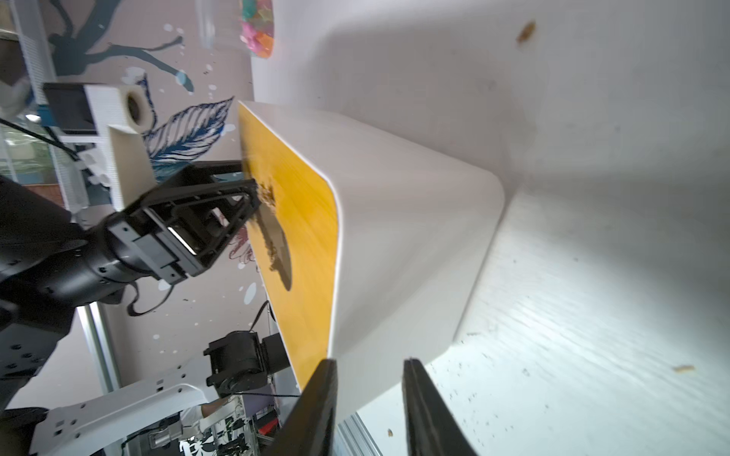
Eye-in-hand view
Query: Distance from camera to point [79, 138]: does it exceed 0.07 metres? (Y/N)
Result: Y.
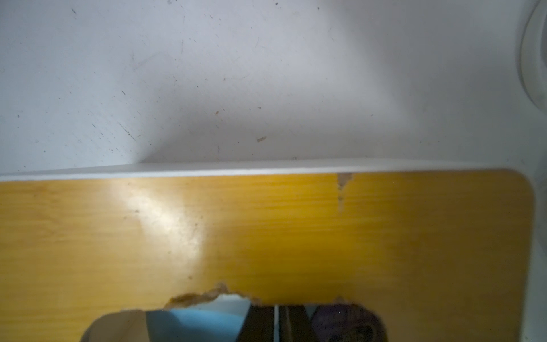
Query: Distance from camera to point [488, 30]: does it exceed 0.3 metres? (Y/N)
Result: N.
